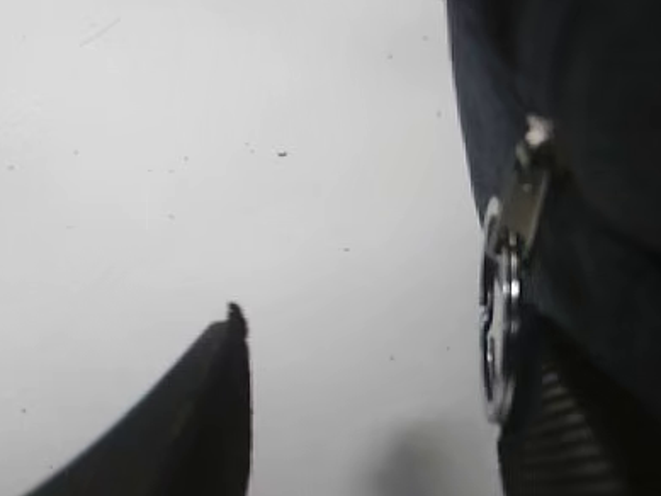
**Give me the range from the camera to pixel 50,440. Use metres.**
It's roughly 0.192 m from the lens.

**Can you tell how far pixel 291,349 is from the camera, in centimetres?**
The camera is 19.0 cm from pixel 291,349.

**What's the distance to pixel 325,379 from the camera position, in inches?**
7.2 in or so.

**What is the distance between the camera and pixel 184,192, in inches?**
Roughly 8.6 in.

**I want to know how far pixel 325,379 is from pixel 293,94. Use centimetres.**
My estimate is 8.5 cm.

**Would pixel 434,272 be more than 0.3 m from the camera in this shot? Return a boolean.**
False

